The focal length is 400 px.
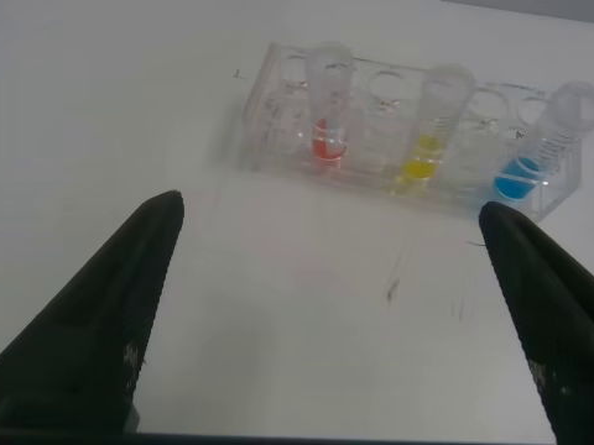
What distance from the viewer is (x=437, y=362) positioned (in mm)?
286

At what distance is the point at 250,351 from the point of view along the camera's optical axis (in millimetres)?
296

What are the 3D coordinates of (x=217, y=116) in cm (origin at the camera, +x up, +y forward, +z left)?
(10.2, 38.8, 7.7)

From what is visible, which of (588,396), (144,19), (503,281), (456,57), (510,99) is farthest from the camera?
(144,19)

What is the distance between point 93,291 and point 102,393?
20 millimetres

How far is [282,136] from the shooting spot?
1.222ft

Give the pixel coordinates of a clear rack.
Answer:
(271, 118)

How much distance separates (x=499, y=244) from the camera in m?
0.109

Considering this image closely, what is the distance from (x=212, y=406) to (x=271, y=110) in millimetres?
262

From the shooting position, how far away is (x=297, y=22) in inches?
17.24

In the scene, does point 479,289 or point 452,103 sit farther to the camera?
point 479,289

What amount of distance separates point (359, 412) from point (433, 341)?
2.91 inches

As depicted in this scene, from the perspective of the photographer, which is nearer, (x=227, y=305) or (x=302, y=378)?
(x=302, y=378)

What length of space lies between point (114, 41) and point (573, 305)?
0.490 m

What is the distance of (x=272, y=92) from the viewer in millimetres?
397

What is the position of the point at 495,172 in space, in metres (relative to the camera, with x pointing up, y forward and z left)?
(0.039, 0.309, -0.153)

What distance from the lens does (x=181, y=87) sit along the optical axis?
40.6cm

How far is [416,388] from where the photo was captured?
0.280 meters
